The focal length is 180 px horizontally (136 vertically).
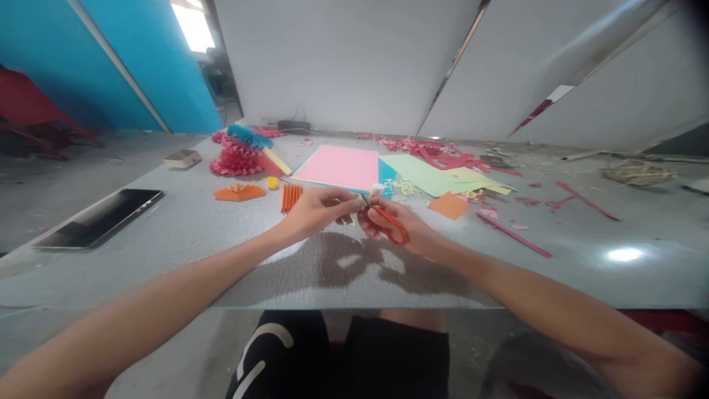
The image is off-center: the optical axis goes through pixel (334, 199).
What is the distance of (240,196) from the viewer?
381 millimetres

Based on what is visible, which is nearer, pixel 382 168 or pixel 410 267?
pixel 410 267

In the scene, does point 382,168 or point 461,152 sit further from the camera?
point 461,152

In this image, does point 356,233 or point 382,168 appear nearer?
point 356,233

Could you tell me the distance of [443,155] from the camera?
0.70 meters

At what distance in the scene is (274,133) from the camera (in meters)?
0.74

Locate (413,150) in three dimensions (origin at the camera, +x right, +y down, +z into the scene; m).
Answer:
(0.318, -0.263, 0.711)

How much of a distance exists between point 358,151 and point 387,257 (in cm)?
52.8

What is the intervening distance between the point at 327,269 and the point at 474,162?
743 mm

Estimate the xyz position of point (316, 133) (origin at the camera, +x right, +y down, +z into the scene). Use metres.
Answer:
(-0.083, -0.396, 0.798)

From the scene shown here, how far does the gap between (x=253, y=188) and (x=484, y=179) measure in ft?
2.12

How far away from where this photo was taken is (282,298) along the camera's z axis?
0.754 feet

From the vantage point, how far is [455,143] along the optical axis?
84.2cm

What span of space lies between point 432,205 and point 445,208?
1.12 inches

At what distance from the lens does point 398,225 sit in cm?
21.7

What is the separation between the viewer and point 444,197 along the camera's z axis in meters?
0.45

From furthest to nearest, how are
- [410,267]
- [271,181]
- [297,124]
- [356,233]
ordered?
[297,124] → [271,181] → [356,233] → [410,267]

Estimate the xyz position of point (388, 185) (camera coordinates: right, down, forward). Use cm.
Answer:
(14.3, -5.0, 47.0)

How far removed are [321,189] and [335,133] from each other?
715mm

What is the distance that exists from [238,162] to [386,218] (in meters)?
0.42

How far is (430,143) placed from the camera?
79.5 centimetres

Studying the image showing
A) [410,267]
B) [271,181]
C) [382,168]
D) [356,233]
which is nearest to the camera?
[410,267]

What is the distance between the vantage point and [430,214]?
39.7cm
